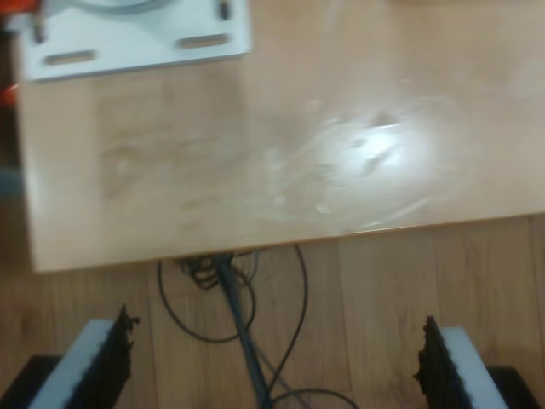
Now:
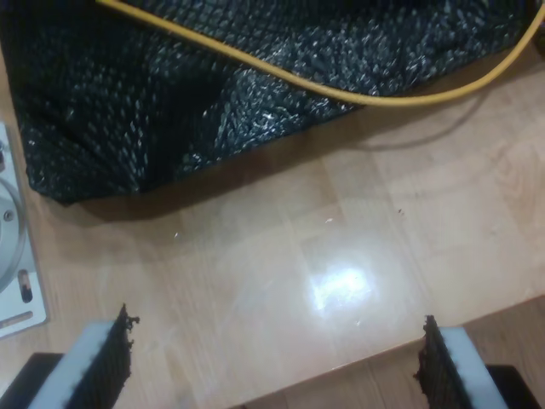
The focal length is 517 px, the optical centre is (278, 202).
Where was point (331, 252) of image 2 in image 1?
out of view
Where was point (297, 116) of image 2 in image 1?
out of view
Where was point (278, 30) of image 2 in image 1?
out of view
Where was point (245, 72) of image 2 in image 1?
out of view
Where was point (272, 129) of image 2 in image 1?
out of view
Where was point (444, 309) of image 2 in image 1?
out of view
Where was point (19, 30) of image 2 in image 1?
out of view
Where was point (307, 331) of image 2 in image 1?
out of view
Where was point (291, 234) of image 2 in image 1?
out of view
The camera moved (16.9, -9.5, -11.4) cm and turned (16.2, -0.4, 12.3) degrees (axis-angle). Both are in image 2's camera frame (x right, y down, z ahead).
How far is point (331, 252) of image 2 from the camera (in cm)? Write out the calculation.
In image 1: out of view, so can't triangulate
Depth ≈ 42.0 cm
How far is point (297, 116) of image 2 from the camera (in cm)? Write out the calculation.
In image 1: out of view, so can't triangulate
Depth ≈ 37.1 cm
